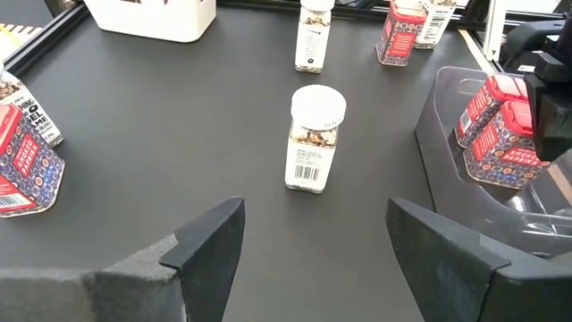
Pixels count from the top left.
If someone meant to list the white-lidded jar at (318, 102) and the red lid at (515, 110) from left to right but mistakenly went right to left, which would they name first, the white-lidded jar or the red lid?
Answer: the red lid
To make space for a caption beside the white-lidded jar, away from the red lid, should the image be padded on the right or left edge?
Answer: left
